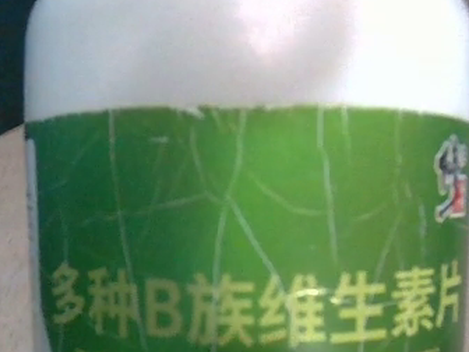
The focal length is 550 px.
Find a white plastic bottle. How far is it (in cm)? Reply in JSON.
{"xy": [250, 69], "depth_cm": 4.4}
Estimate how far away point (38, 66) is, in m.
0.05
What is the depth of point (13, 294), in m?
0.37
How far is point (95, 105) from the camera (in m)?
0.05
